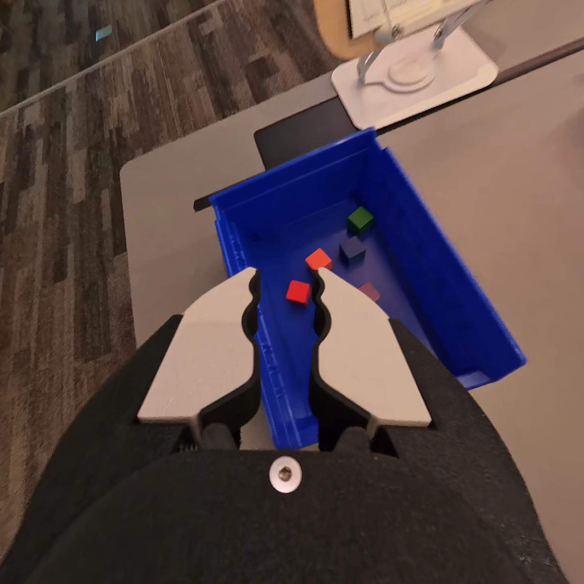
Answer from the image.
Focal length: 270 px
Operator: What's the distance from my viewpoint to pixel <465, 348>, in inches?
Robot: 10.9in.
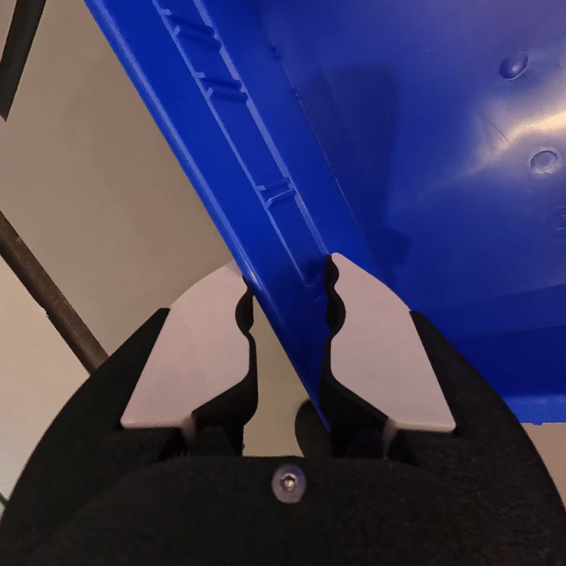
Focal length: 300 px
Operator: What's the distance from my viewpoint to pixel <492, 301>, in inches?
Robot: 6.4in.
